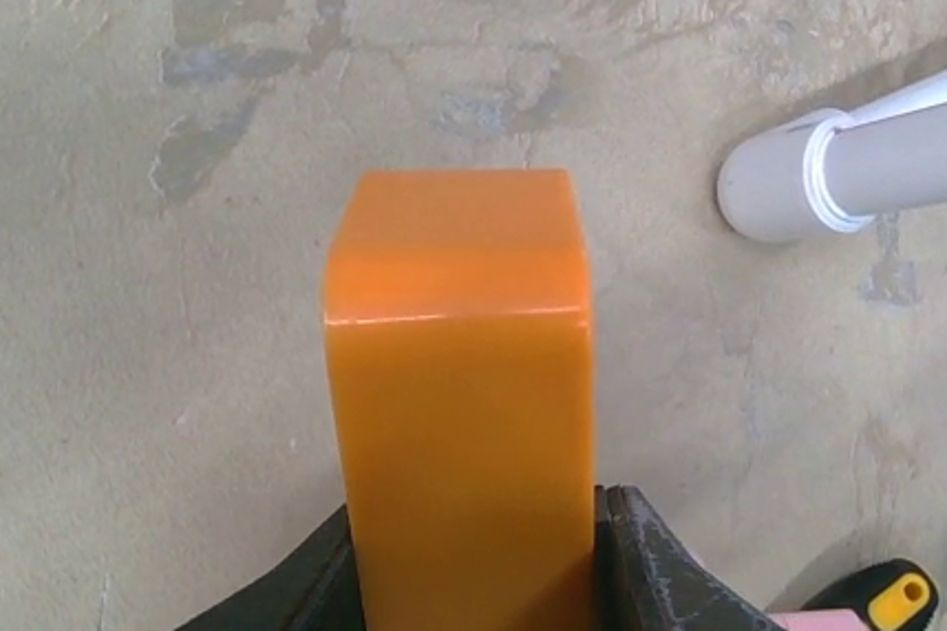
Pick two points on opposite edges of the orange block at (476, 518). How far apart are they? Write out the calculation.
True span ≈ 2.9 cm
Edge pixels: (351, 521), (591, 517)
Span in the image = √((591 − 351)² + (521 − 517)²) = 240 px
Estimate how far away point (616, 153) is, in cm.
28.9
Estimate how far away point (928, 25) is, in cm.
35.8
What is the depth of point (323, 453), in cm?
24.5
